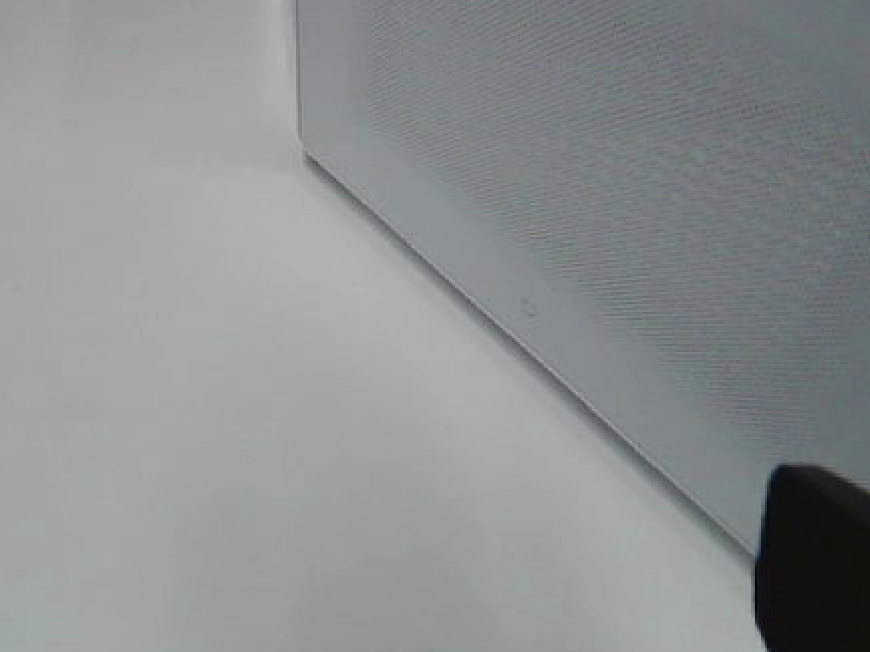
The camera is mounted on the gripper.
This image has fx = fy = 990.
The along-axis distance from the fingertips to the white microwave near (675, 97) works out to 183 millimetres.
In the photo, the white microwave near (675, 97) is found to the right of the gripper.
